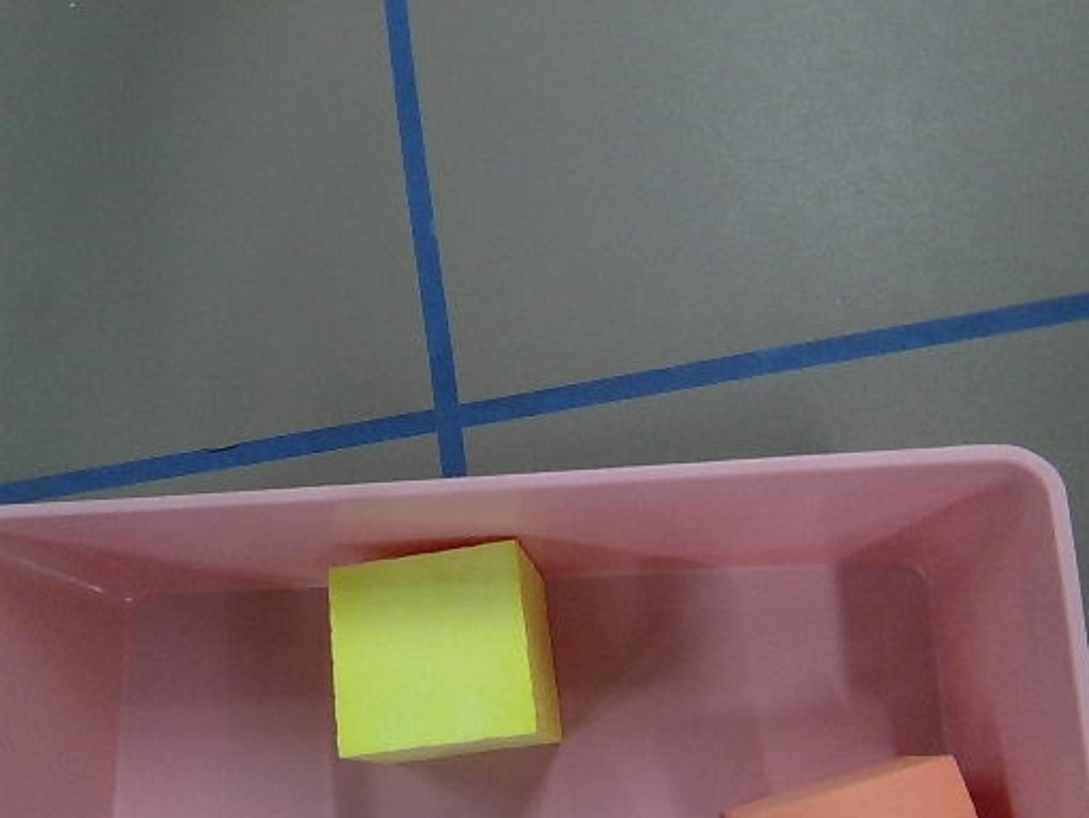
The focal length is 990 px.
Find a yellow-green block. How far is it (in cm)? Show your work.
Pixel: (440, 631)
Opposite edges: (426, 553), (451, 752)
Span in the image = sqrt((451 - 426)**2 + (752 - 553)**2) = 201 px
True span ~ 6.3 cm
Distance from the camera = focal length * true span / span in the image = 990 * 6.3 / 201 = 31.0 cm
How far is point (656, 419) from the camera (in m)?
0.379
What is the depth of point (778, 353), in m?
0.376
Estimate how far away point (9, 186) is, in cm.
45.9
